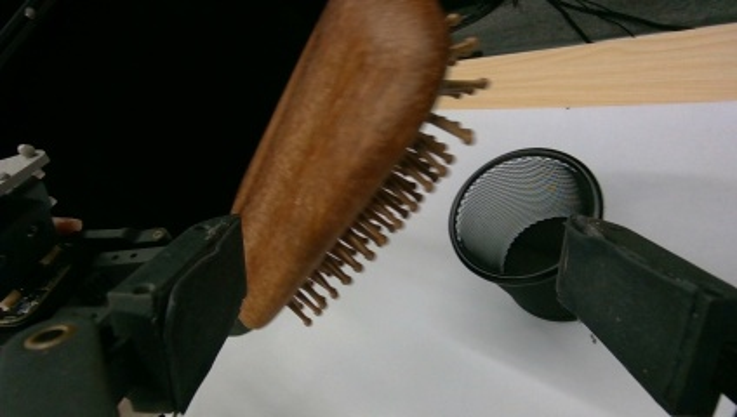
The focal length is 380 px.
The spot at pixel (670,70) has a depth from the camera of 331 mm.
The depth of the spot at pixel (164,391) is 64 mm.
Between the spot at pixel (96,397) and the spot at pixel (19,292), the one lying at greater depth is the spot at pixel (19,292).
